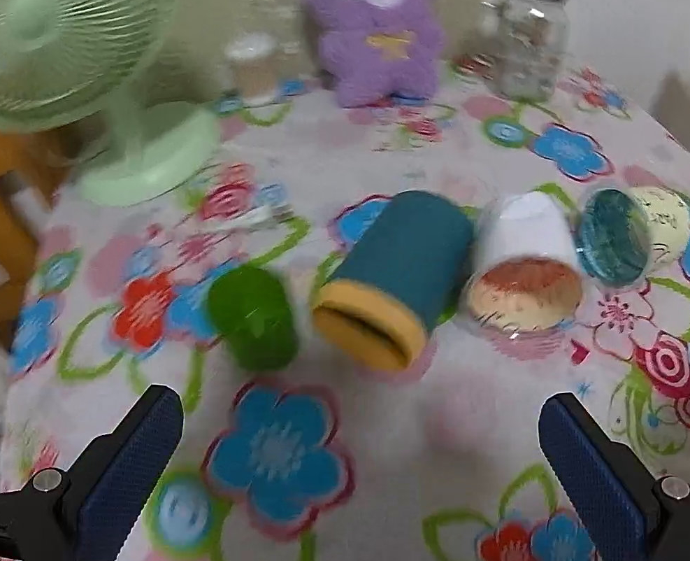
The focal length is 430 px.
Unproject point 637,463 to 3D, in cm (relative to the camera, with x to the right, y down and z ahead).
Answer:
(6.3, 4.0, 7.1)

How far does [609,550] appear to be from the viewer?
64 millimetres

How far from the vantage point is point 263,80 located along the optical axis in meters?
0.448

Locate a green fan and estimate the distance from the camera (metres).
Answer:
(54, 10), 0.192 metres

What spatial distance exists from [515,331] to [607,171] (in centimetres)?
21.8

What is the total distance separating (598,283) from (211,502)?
295 mm

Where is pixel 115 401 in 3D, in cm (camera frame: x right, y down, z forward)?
(-15.6, 8.3, 25.5)

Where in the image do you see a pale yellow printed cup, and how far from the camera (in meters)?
(634, 233), 0.242 meters

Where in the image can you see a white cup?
(527, 261)

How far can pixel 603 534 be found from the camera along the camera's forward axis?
0.223ft

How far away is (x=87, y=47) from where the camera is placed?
0.762 ft

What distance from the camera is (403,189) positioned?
1.160ft

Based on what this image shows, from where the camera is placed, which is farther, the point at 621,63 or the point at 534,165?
the point at 621,63

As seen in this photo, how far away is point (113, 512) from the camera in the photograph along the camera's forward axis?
0.232 ft

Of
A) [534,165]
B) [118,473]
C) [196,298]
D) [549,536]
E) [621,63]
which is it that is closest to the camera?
[118,473]

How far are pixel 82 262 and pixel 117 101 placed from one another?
16.2 cm

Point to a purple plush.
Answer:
[375,10]

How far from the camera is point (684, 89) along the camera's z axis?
2.076ft

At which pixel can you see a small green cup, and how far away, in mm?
[254, 317], 248 mm

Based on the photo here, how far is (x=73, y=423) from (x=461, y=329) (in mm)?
274

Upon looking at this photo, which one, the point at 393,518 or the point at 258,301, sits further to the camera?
the point at 258,301

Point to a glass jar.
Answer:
(529, 38)

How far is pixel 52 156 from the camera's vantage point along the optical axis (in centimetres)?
42.2
